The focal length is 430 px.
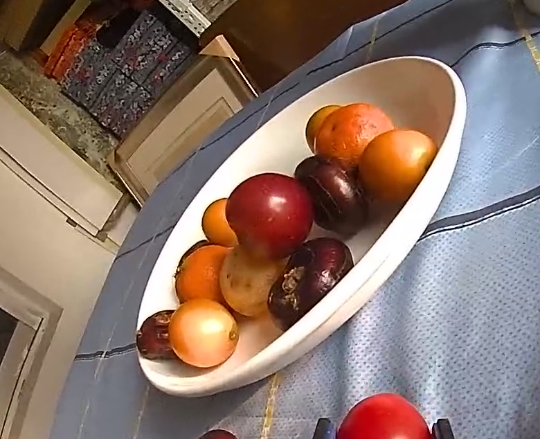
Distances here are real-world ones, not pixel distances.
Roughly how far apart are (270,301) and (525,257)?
0.112 meters

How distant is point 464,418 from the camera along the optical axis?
119 mm

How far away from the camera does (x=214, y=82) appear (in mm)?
1218

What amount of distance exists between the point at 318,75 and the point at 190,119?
2.938ft

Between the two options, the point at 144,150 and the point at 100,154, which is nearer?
the point at 144,150

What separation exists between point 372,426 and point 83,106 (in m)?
1.749

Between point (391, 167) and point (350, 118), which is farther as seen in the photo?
point (350, 118)

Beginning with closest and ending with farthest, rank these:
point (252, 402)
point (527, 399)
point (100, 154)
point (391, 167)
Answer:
1. point (527, 399)
2. point (391, 167)
3. point (252, 402)
4. point (100, 154)

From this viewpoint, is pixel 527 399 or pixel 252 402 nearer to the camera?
pixel 527 399

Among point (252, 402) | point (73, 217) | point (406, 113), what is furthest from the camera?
point (73, 217)

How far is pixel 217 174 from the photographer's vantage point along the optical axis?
38.1cm

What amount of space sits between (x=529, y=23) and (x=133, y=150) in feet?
4.557

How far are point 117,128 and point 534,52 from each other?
1.605 m

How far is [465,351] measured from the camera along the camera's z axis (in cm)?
13.5

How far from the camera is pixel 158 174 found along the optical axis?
148.2cm

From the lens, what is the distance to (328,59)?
507 mm

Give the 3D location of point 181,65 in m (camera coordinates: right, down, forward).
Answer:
(-0.319, -0.526, 1.367)

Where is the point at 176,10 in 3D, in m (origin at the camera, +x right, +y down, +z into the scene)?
(-0.318, -0.642, 1.173)

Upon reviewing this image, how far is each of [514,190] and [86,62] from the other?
5.333ft

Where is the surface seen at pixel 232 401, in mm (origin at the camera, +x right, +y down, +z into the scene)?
(-23, 97, 218)

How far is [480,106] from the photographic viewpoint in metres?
0.227

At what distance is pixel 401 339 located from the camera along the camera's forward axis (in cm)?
16.0

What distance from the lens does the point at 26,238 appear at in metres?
1.311
